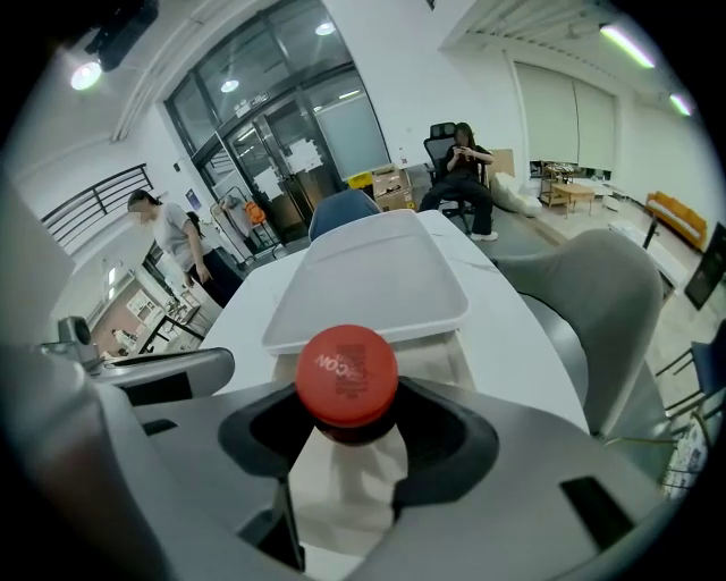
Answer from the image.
Input: Can you tell if the spot at pixel [448, 352] is closer to the camera than the spot at pixel [448, 180]?
Output: Yes.
Input: Where along the depth axis is the spot at pixel [329, 219], counting from the camera, in mm?
Output: About 931 mm.
Input: Please report the distance between the lens and the spot at pixel [487, 365]. Measure in mm.
Output: About 139 mm.
Input: How far is the spot at pixel [488, 201] from me, looking through this camera, in mm?
Output: About 1172 mm.
Input: How far into the scene is the spot at pixel [410, 285], counting from the camera, in mm?
Output: About 144 mm.
